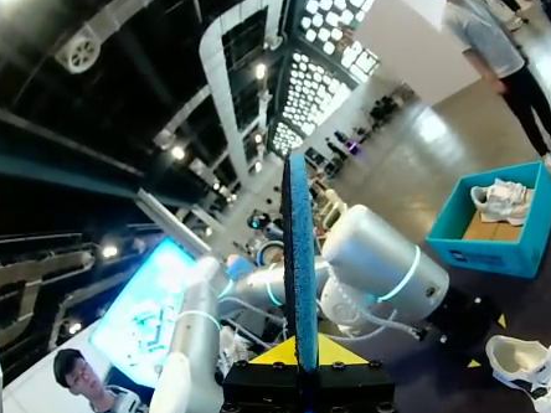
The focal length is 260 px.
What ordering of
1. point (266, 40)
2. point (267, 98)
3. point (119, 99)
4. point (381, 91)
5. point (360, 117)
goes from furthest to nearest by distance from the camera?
point (267, 98) > point (360, 117) > point (381, 91) > point (266, 40) > point (119, 99)

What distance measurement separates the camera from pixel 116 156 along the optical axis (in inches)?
198.90

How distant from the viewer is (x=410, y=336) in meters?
0.665

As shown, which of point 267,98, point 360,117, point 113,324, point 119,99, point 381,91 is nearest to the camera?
point 113,324

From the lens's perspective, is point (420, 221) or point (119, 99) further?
point (119, 99)

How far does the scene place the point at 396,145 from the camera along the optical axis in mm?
5497

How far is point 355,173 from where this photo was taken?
6.792m

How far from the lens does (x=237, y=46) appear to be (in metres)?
5.410

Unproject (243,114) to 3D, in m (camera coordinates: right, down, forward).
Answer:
(-1.018, -2.828, 7.670)

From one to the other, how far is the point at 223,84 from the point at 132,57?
9.009 feet

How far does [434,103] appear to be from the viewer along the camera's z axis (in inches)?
196.77

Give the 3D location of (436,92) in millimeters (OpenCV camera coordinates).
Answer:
(3499, -2759, 4730)

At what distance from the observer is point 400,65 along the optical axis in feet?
16.011

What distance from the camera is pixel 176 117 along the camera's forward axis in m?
5.835

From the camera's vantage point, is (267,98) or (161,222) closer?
(161,222)

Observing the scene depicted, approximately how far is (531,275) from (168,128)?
22.039 feet

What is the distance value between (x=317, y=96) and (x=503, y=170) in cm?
757.9

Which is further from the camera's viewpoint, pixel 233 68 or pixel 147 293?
pixel 233 68

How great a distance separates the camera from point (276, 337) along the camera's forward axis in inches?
102.69

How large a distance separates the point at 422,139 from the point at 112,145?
6375mm

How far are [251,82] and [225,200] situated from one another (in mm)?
3626

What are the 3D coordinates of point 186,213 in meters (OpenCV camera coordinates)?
(-2.773, 0.175, 7.836)

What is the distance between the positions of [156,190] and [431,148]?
6761mm
